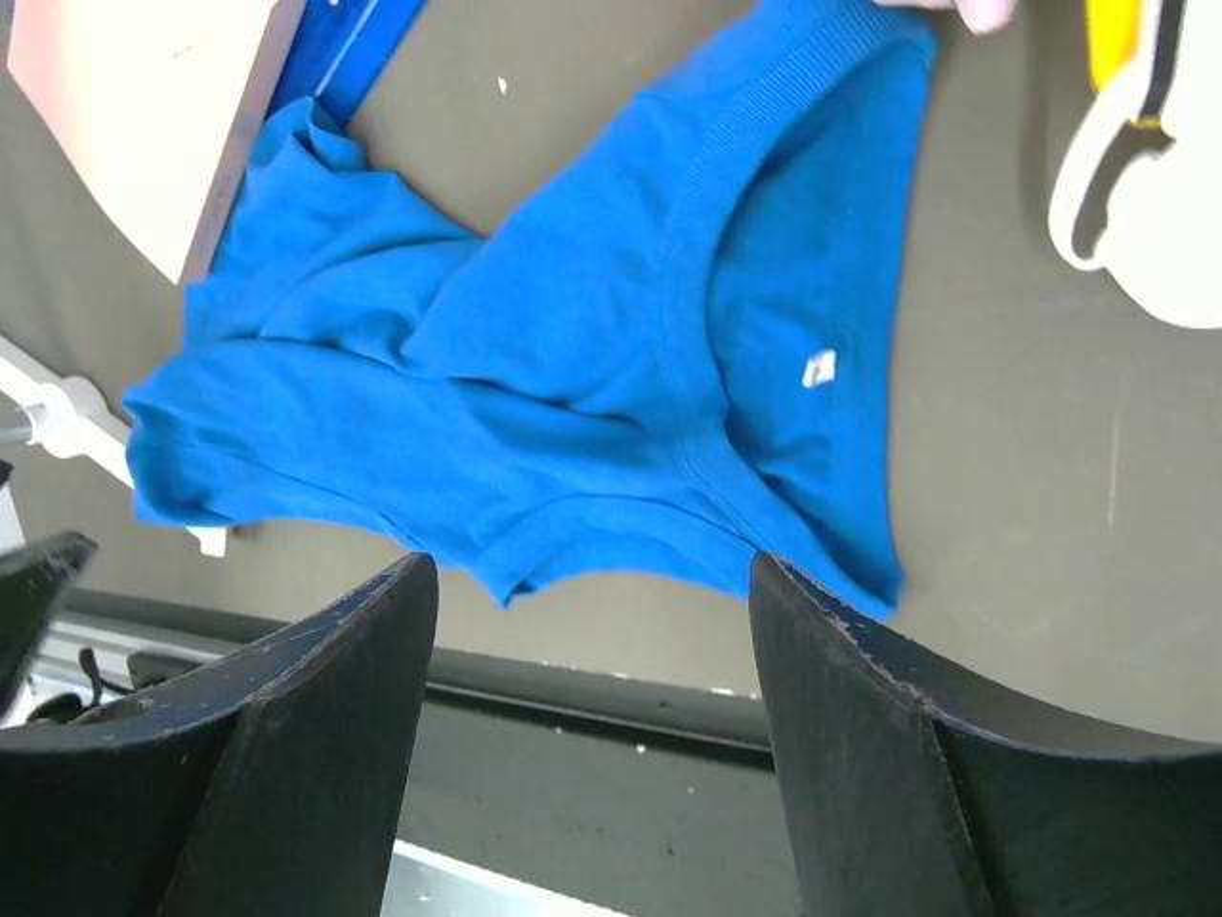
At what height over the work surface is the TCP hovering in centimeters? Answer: Approx. 19.7 cm
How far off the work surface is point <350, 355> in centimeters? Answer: Approx. 2.2 cm
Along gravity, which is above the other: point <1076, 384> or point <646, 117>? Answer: Point <646, 117>
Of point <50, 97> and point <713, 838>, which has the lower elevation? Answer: Point <713, 838>
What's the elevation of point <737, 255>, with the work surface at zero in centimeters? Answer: Approx. 1.7 cm
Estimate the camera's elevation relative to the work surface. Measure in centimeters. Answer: Approx. 31.9 cm
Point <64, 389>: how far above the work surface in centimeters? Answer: Approx. 2.0 cm
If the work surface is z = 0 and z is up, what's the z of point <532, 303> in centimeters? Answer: Approx. 2.6 cm
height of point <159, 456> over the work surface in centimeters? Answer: Approx. 3.3 cm
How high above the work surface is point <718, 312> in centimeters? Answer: Approx. 1.6 cm
